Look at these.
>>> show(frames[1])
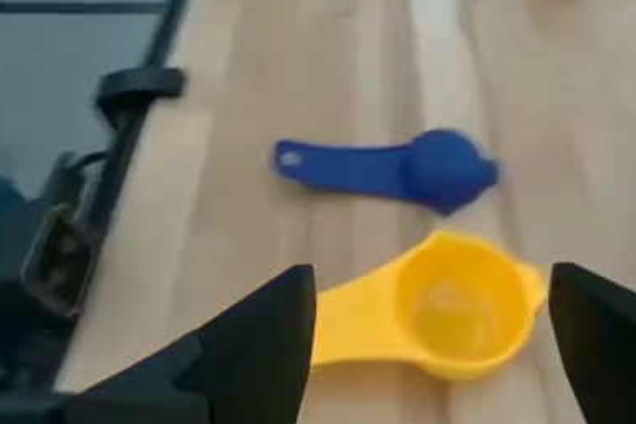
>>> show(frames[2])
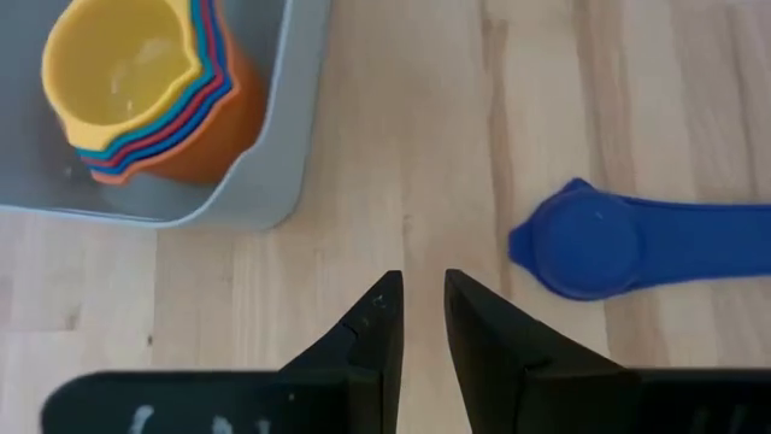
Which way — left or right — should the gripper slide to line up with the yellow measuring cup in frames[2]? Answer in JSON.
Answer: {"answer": "left"}
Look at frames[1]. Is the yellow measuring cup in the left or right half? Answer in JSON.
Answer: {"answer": "right"}
